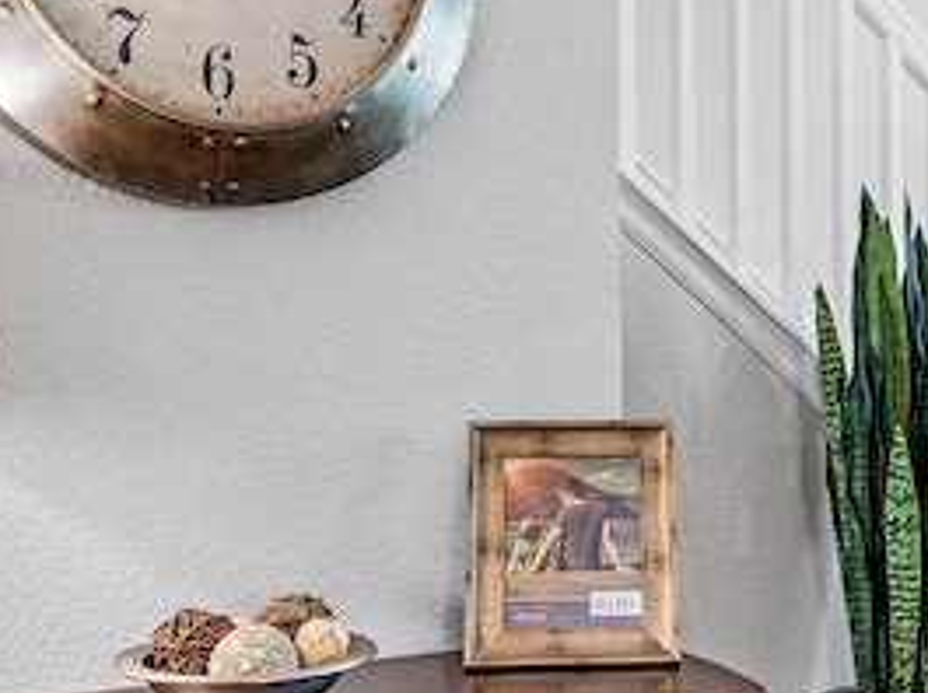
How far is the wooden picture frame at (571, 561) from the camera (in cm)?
179.1
